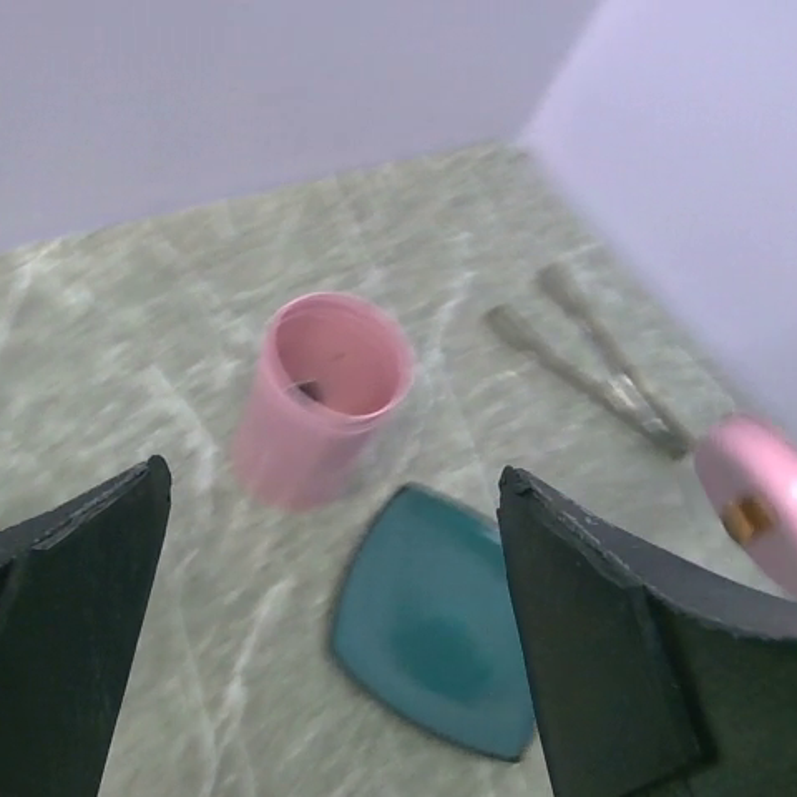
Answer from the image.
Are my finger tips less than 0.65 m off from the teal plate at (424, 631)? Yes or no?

Yes

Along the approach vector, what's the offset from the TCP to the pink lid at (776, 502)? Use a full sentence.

The fingertips would draw even with the pink lid at (776, 502) after a forward move of 0.086 m.

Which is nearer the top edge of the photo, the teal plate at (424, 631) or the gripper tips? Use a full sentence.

The gripper tips are nearer the top of the photo than the teal plate at (424, 631).

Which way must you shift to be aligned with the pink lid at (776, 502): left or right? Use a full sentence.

With the gripper as reference, the pink lid at (776, 502) sits to the right.

